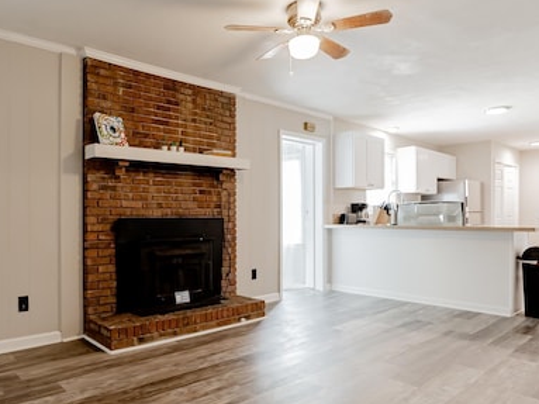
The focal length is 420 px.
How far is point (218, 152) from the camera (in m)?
4.393
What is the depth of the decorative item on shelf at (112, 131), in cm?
363.1
